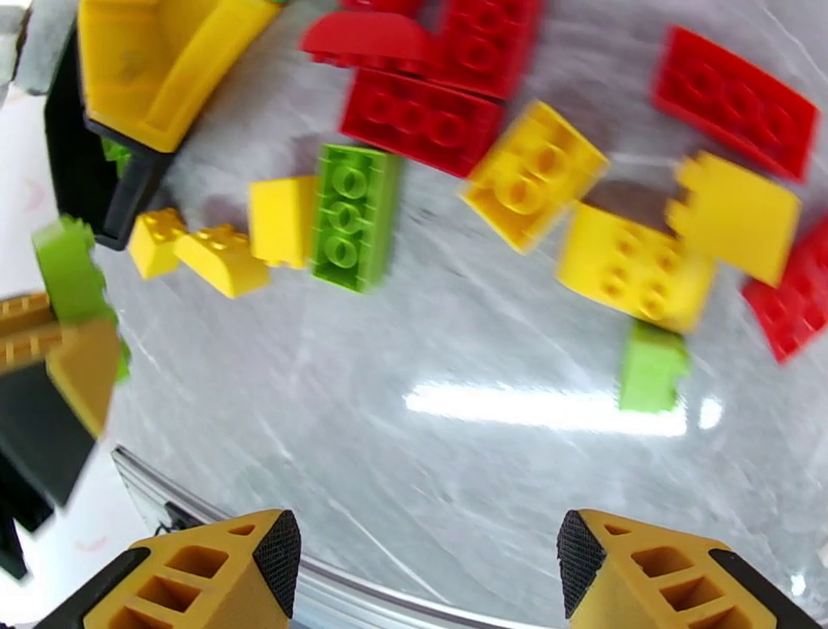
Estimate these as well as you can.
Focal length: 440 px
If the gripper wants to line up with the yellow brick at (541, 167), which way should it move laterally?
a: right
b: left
a: right
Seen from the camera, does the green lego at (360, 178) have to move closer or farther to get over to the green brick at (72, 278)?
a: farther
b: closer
b: closer
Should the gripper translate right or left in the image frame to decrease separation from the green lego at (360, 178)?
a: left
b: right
a: left
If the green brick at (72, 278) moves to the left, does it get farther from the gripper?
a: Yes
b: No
a: Yes
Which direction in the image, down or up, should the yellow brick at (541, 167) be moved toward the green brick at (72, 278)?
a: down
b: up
a: down
